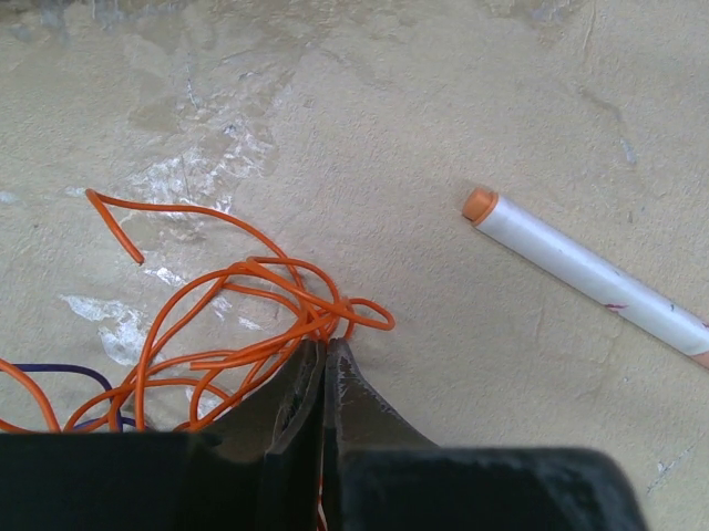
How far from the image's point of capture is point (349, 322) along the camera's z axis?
15.3cm

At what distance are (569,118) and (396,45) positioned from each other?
65mm

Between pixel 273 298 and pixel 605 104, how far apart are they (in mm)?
133

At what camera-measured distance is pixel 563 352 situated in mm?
160

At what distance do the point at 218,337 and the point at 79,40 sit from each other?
106mm

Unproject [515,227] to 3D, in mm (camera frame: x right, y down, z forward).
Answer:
(51, -12, 150)

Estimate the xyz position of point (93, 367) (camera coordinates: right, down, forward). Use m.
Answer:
(-0.082, 0.032, 0.147)

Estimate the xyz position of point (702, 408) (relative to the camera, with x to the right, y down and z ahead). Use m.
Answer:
(0.121, 0.050, 0.164)

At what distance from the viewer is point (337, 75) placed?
0.520 ft

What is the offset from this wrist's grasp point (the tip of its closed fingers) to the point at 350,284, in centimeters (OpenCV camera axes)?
(0.8, -2.0, 0.7)

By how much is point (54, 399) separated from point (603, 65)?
213mm

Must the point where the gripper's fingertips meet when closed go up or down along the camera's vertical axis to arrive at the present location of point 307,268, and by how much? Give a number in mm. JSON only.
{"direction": "up", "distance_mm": 25}

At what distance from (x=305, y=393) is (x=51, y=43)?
5.55 inches

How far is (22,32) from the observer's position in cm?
15.0

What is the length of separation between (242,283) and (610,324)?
125 mm

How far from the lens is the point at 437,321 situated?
0.516 feet

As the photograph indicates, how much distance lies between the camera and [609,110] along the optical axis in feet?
0.546

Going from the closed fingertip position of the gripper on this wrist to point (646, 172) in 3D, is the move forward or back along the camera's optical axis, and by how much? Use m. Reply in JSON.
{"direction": "forward", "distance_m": 0.019}

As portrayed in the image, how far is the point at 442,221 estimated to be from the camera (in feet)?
0.522

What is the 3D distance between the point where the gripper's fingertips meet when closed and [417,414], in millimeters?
38

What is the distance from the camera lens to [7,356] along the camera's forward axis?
0.145 meters

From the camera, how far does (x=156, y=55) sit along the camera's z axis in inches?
6.04
